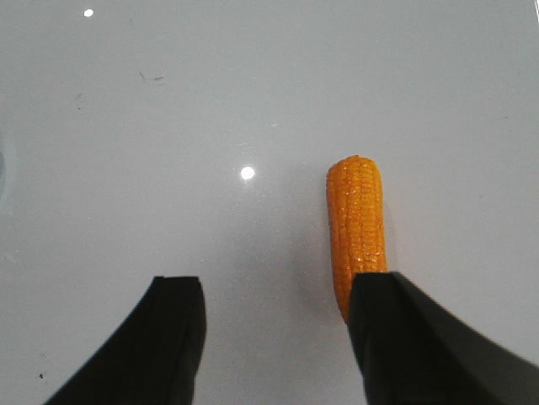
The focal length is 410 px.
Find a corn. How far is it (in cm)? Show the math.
Position in the image: (354, 183)
Edge pixels: (331, 240), (383, 237)
Apparent span = √((383 - 331)² + (240 - 237)²) = 52 px
Physical span ≈ 3.8 cm
Distance = focal length · physical span / apparent span = 410 · 3.8 / 52 = 30.0 cm
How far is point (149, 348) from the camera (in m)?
0.084
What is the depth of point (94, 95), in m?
0.474
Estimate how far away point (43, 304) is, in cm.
36.2
